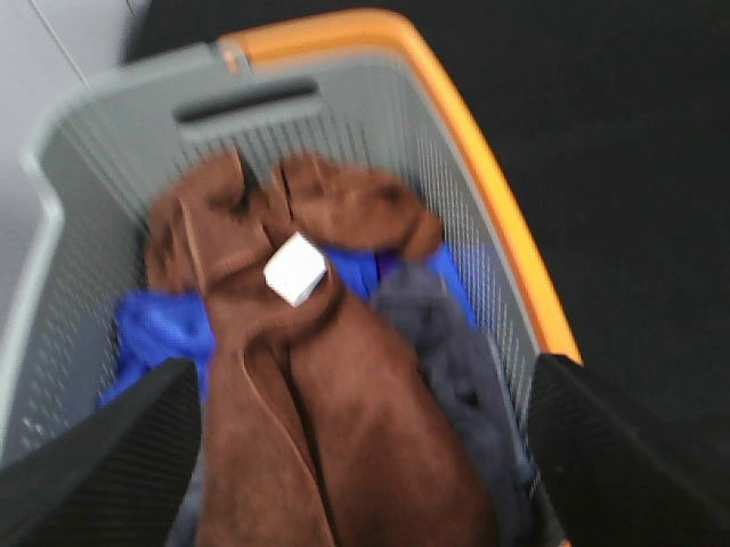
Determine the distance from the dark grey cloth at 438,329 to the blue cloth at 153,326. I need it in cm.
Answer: That's roughly 19 centimetres.
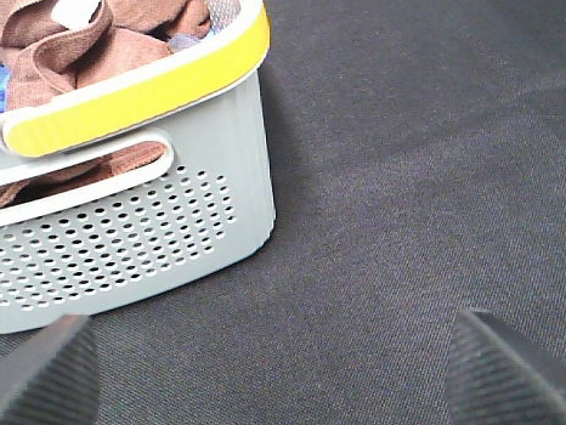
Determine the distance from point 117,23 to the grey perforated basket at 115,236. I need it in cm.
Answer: That's roughly 25 centimetres.
